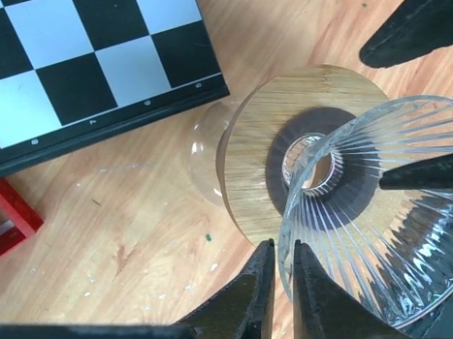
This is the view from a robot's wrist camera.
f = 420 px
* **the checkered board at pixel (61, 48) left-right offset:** 13.4 cm to the left
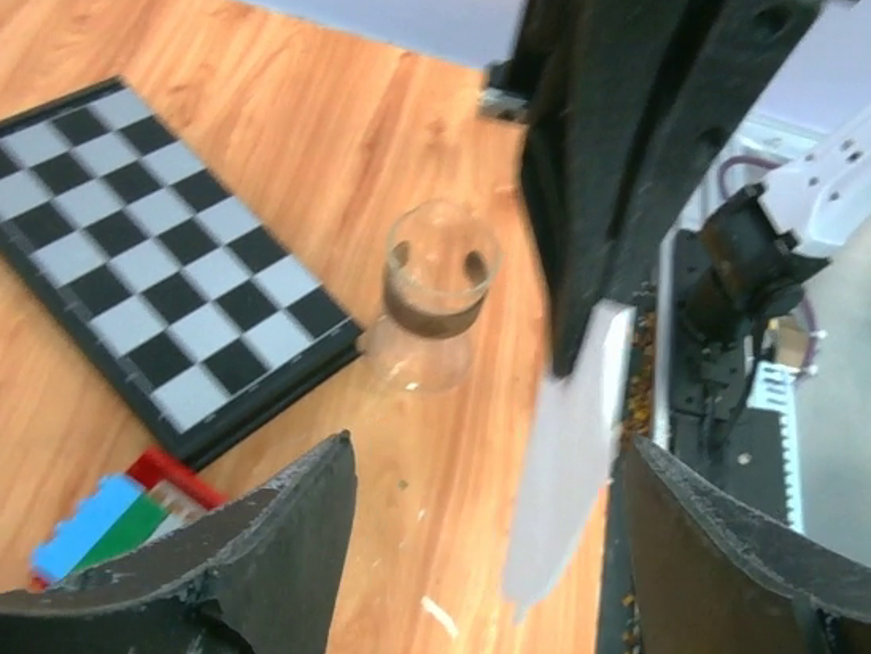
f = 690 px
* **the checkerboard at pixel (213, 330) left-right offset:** 19.9 cm to the left
